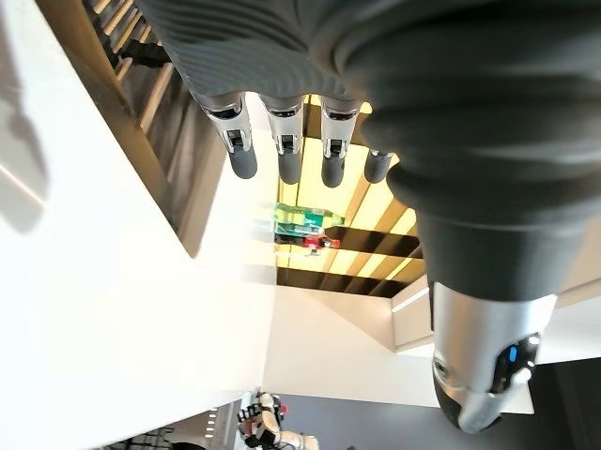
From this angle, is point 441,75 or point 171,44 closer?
point 441,75

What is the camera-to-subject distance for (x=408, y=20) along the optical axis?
4.6cm

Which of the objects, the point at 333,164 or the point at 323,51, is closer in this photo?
the point at 323,51

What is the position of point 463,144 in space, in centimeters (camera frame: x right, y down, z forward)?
(2.7, -1.7, 5.1)

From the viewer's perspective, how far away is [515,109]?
0.046m

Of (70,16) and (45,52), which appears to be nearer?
(45,52)

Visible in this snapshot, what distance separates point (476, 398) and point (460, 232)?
5.9cm

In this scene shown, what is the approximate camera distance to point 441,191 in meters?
0.059

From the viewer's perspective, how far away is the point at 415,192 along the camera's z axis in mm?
63

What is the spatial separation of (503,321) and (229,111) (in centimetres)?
11.9

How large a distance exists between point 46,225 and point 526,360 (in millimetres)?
126

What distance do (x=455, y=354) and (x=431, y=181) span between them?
0.051m

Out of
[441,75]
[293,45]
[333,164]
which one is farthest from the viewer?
[333,164]

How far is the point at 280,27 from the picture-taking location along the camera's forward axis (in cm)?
6.5

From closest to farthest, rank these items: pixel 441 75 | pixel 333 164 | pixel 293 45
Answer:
pixel 441 75, pixel 293 45, pixel 333 164

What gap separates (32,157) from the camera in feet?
0.221

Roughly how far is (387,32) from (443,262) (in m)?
0.048

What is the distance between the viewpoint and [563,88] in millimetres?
43

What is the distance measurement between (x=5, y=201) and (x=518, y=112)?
9.9 centimetres

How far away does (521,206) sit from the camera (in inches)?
2.04

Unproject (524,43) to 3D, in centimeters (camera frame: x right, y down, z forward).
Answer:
(3.0, -2.8, 4.1)

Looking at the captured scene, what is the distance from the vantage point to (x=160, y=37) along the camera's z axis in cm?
7.6

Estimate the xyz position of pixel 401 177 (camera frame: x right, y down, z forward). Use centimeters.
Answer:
(2.1, -1.4, 6.6)
